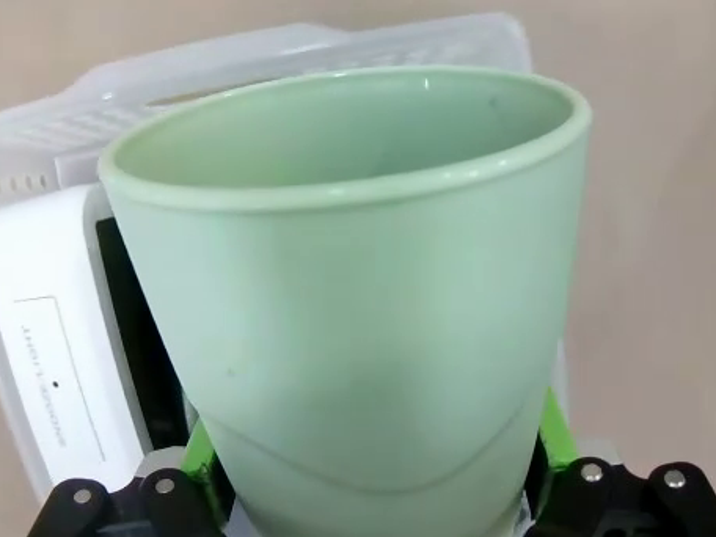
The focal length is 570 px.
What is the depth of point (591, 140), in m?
0.257
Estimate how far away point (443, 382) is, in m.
0.074
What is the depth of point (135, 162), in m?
0.093
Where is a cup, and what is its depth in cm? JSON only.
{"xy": [352, 241], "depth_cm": 6.1}
